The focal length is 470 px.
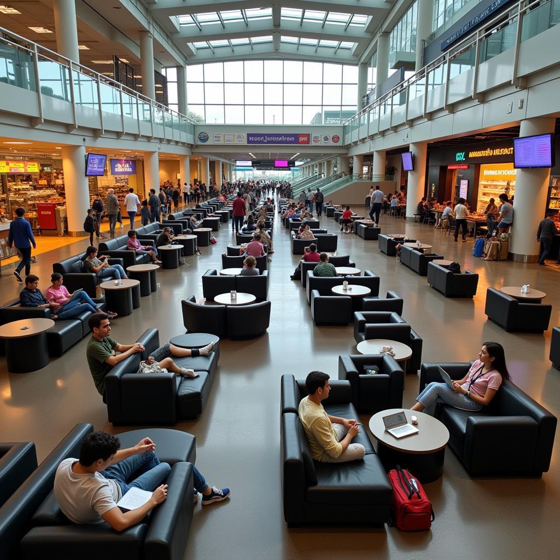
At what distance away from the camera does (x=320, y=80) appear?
42.1m

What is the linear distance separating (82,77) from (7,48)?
172 inches

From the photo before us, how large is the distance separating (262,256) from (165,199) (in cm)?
1489

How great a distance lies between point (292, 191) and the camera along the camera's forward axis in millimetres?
45562

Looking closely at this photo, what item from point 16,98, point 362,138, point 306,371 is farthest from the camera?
point 362,138

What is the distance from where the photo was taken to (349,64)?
40.6 m

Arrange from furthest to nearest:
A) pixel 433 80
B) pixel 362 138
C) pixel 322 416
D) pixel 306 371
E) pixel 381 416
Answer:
pixel 362 138 > pixel 433 80 > pixel 306 371 > pixel 381 416 > pixel 322 416

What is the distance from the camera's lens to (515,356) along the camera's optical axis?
22.6 feet

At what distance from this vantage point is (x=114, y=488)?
10.0ft

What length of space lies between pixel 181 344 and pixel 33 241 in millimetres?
6979

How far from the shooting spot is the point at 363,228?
18.8m

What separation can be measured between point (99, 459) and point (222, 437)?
205 centimetres

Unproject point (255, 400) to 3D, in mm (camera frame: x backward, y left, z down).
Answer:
(-5559, 294, 1422)

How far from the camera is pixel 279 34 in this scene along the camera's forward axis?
34000 millimetres

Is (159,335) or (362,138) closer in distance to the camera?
(159,335)

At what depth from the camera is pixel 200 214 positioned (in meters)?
23.6

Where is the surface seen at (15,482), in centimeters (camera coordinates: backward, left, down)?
(-334, 188, 144)

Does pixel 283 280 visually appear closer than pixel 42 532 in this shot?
No

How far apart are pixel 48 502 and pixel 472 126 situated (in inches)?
590

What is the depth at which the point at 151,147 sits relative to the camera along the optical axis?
2389 cm

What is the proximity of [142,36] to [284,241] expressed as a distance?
16.2 meters

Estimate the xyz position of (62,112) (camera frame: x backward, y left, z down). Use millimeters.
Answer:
(-14102, 6505, -5016)

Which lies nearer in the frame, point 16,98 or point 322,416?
point 322,416
